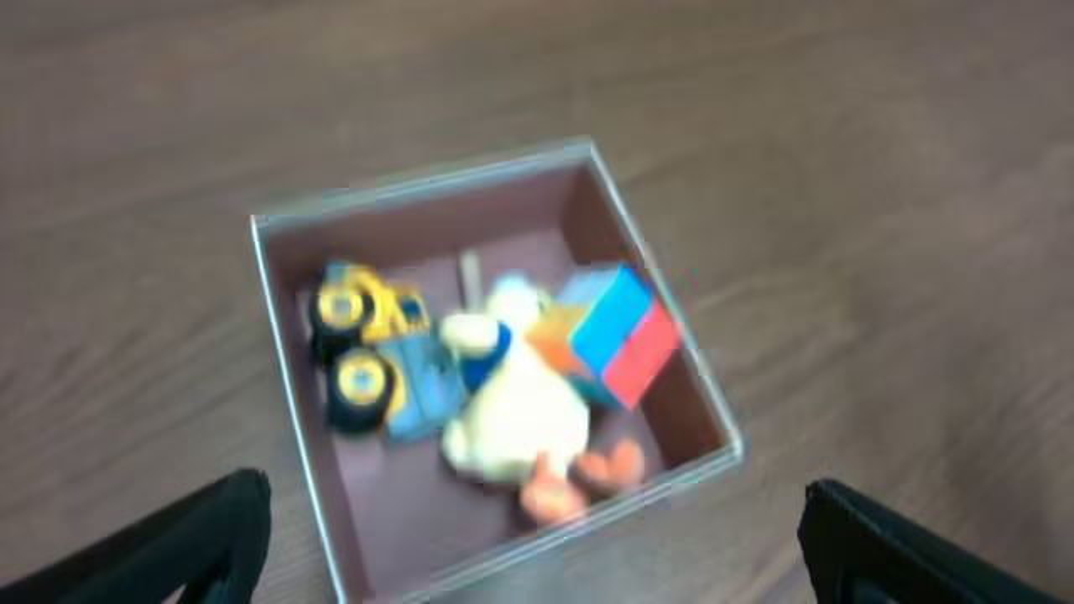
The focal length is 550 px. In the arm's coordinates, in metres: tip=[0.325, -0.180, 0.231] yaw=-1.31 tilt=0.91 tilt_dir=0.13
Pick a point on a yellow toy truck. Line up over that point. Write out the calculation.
Yellow toy truck: at (363, 336)
Where the gripper would land: (464, 538)
Gap right in the picture ≈ -0.062 m
Gap up in the picture ≈ 0.095 m
Picture right, in the arm's axes = (cos(yaw), sin(yaw)) = (cos(-1.31), sin(-1.31)) = (0.258, -0.966)
Picture up, in the arm's axes = (-sin(yaw), cos(yaw)) = (0.966, 0.258)
Move = gap right · picture right + gap up · picture up = -0.062 · (0.258, -0.966) + 0.095 · (0.966, 0.258) = (0.076, 0.084) m
Goal = tip + move = (0.325, -0.180) + (0.076, 0.084) = (0.401, -0.096) m
Distance to move = √(0.076² + 0.084²) = 0.113 m
Lined up before the move (within 0.02 m)? 0.113 ≥ 0.02, so no
